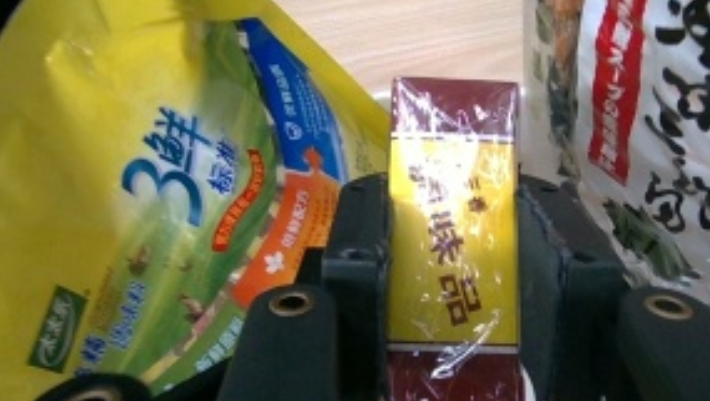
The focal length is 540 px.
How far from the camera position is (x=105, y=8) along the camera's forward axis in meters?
0.148

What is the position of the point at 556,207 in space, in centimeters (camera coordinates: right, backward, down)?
(3.5, -9.1, 0.1)

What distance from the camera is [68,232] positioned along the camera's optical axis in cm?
13.6

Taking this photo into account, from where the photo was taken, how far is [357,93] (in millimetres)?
218

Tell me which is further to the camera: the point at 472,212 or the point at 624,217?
the point at 624,217

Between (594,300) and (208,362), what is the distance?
0.118 metres

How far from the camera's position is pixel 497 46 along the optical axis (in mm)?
314

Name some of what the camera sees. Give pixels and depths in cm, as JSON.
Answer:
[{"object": "yellow spouted pouch", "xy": [115, 215], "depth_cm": 14.9}, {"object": "box", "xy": [452, 240], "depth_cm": 10.1}]

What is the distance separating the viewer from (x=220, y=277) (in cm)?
16.7

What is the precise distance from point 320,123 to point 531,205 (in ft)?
0.390

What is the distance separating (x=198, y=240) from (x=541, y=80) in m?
0.111

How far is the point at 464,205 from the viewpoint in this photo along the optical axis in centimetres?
10.3

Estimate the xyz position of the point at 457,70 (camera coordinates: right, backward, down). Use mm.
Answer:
(63, -326, -80)

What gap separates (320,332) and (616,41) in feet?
0.293

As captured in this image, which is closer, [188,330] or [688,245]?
[688,245]

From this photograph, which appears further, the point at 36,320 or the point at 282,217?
the point at 282,217

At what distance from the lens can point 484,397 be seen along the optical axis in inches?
3.66

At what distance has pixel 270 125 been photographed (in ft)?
0.602
